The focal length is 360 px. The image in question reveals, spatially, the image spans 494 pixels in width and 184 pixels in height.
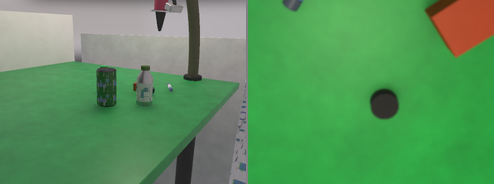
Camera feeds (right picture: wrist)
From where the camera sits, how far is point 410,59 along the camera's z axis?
0.33m

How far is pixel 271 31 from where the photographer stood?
0.32 meters

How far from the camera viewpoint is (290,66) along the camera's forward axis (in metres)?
0.33

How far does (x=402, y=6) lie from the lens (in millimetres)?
312

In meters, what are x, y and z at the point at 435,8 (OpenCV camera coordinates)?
(0.054, -0.070, 0.298)

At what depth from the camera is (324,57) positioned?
0.33m

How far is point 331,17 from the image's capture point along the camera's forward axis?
0.31 m

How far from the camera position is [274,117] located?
0.35m

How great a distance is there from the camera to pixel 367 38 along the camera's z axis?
0.32m

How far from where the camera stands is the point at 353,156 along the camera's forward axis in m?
0.37
